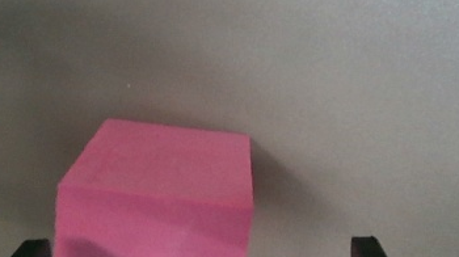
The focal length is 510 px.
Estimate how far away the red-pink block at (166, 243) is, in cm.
15.0
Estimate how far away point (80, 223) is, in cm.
14.8
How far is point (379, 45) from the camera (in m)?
0.197
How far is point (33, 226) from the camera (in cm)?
21.5
